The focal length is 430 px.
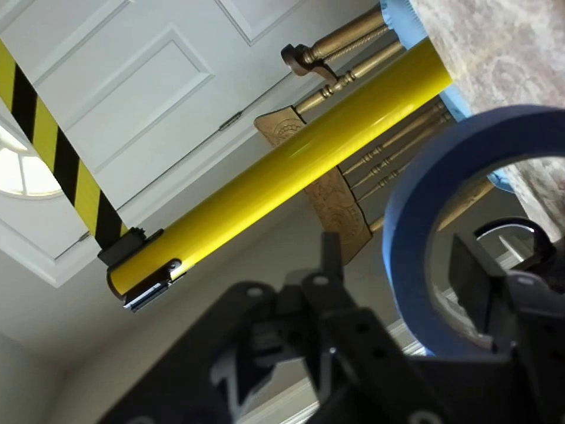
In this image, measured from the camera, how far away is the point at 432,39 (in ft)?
1.029

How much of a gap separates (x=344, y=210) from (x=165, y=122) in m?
0.909

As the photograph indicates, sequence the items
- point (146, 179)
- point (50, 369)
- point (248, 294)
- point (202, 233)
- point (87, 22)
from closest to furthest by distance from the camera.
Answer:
point (248, 294)
point (202, 233)
point (87, 22)
point (146, 179)
point (50, 369)

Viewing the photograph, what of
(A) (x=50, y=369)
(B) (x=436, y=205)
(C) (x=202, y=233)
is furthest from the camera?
(A) (x=50, y=369)

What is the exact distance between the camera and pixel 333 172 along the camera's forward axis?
1322 millimetres

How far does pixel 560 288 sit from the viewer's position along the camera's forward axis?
10.80 inches

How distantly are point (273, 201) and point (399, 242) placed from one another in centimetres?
44.7

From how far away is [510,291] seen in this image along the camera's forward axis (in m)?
0.116

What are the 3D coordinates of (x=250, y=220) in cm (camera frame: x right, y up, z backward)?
(-4.4, -1.2, -60.8)

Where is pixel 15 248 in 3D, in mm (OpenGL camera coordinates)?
(-1198, -164, -2048)

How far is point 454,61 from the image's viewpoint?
30.1 cm

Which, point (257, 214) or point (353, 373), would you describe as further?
point (257, 214)

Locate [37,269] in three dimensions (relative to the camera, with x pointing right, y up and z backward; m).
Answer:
(-1.131, -0.267, -2.098)

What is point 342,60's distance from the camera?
3.810 feet

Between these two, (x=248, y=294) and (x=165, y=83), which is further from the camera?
(x=165, y=83)

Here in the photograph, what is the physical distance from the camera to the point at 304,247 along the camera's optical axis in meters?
1.810

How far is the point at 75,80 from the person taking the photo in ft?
5.543

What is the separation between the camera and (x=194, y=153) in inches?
74.38

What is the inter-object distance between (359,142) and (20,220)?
75.24 inches

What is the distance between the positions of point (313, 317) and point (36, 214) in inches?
85.44

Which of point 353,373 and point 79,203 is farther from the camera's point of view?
point 79,203

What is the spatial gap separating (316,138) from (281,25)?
125.1cm

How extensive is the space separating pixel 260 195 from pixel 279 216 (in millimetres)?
1461
